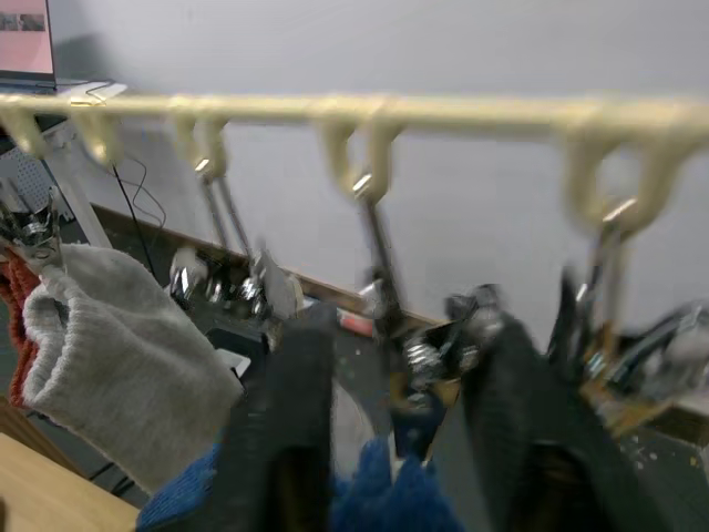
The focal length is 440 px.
closer to camera: the surface at (166, 462) or the surface at (448, 346)?
surface at (448, 346)
closer to camera: the surface at (65, 170) or the surface at (458, 380)?
surface at (458, 380)
Give me the depth of the metal clip at pixel (415, 359). Answer in centimetres.
8.8
Taking 23 cm as the threshold, is the surface at (84, 430) beyond it from the camera? True or false?
False.
what is distance of the surface at (630, 222) to the camera
Answer in centimetres.
9.5
